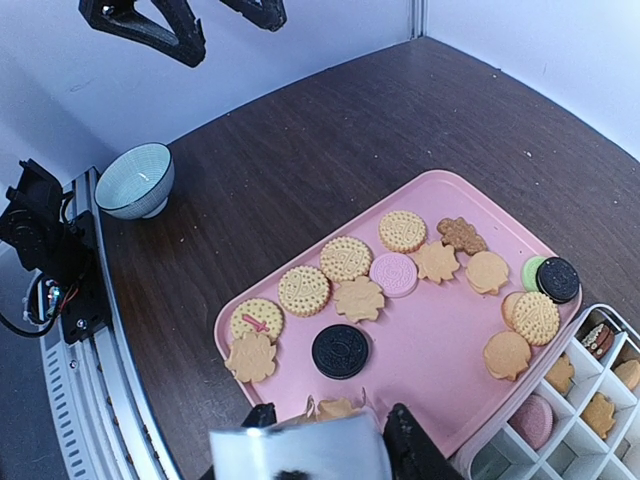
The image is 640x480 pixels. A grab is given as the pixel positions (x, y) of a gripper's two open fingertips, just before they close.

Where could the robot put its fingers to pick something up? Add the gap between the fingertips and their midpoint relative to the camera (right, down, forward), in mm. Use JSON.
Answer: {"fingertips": [[231, 393], [279, 334]], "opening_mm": 66, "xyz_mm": [-58, 107, 269]}

